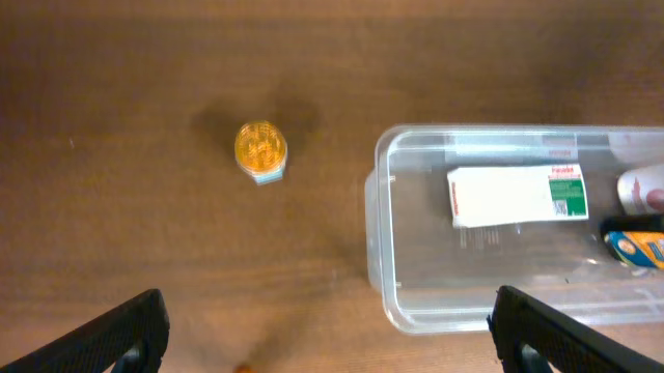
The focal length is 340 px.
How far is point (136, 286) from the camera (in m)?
0.283
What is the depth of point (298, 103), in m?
0.325
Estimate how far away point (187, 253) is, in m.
0.292
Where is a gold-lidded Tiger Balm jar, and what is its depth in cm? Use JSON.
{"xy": [261, 149], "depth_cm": 26.2}
